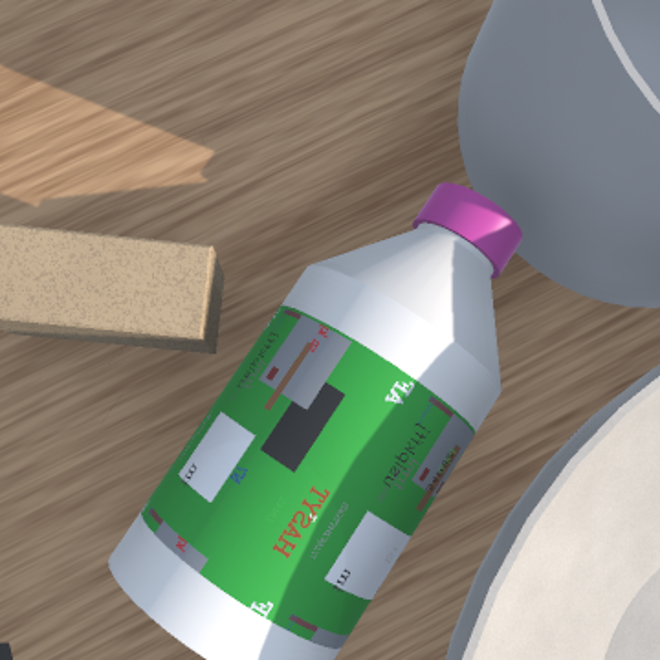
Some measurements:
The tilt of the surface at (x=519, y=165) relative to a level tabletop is 89°.
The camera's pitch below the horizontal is 83°.
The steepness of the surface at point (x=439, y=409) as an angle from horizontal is 31°.
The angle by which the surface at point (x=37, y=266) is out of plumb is 90°.
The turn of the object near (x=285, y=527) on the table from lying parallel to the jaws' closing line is 56°.
